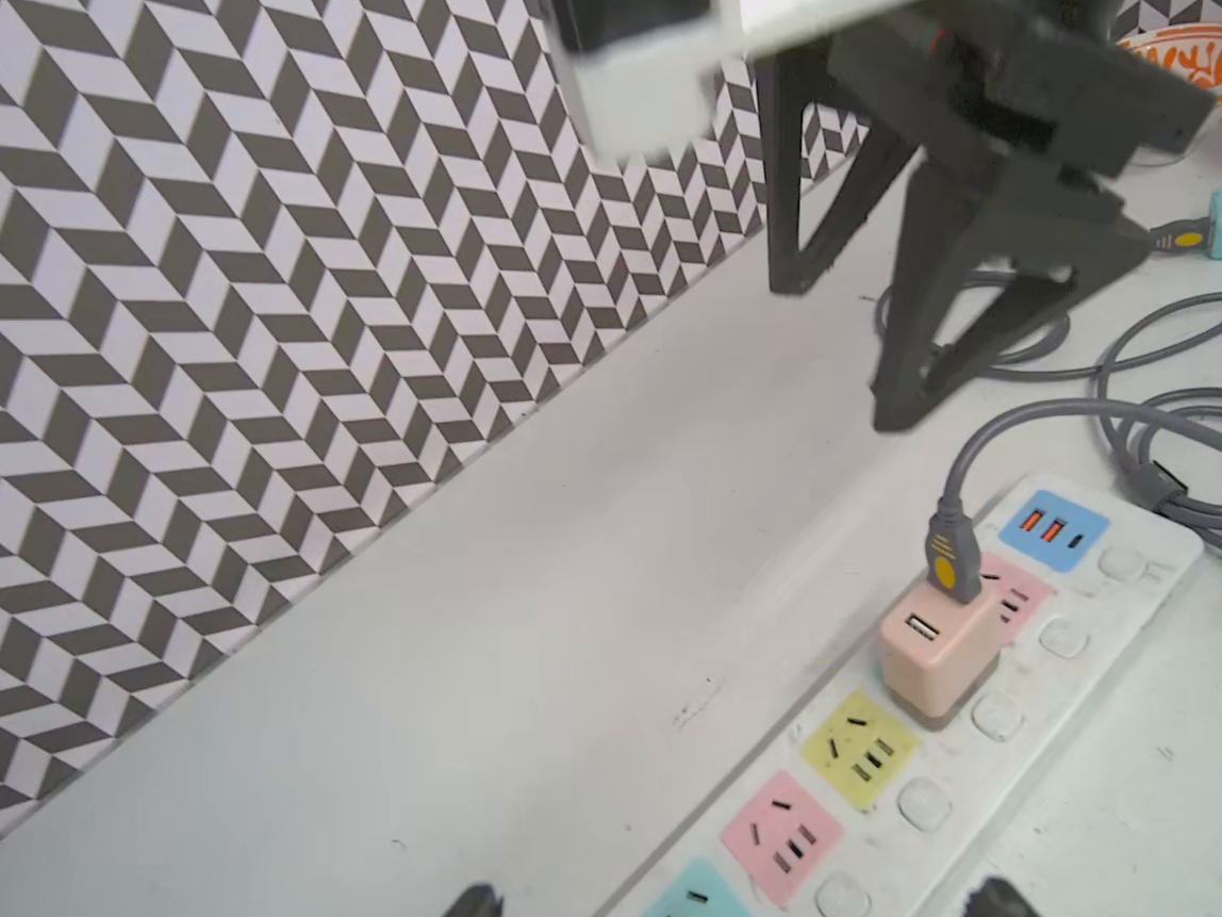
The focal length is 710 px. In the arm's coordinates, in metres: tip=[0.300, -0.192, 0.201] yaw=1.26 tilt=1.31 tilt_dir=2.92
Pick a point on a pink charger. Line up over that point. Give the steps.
Pink charger: pixel (934, 659)
Spot straight below the gripper: below the image
Error right in the image: about 0.045 m
Error up in the image: about 0.118 m
Image right, in the arm's axes = (cos(yaw), sin(yaw)) = (cos(1.26), sin(1.26)) = (0.306, 0.952)
Image up, in the arm's axes = (-sin(yaw), cos(yaw)) = (-0.952, 0.306)
Move = error right * image right + error up * image up = 0.045 * (0.306, 0.952) + 0.118 * (-0.952, 0.306) = (-0.099, 0.079) m
Target = tip + move = (0.300, -0.192) + (-0.099, 0.079) = (0.201, -0.113) m
Distance to move = sqrt((-0.099)^2 + 0.079^2) = 0.127 m
Lined up before moving (within 0.02 m)? 0.127 >= 0.02, so no
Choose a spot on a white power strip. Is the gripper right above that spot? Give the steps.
White power strip: pixel (890, 861)
Spot straight below the gripper: below the image
Error right in the image: about 0.015 m
Error up in the image: about 0.072 m
Image right, in the arm's axes = (cos(yaw), sin(yaw)) = (cos(1.26), sin(1.26)) = (0.306, 0.952)
Image up, in the arm's axes = (-sin(yaw), cos(yaw)) = (-0.952, 0.306)
Move = error right * image right + error up * image up = 0.015 * (0.306, 0.952) + 0.072 * (-0.952, 0.306) = (-0.064, 0.036) m
Target = tip + move = (0.300, -0.192) + (-0.064, 0.036) = (0.236, -0.156) m
Distance to move = sqrt((-0.064)^2 + 0.036^2) = 0.073 m
Lined up (within 0.02 m)? 0.073 >= 0.02, so no
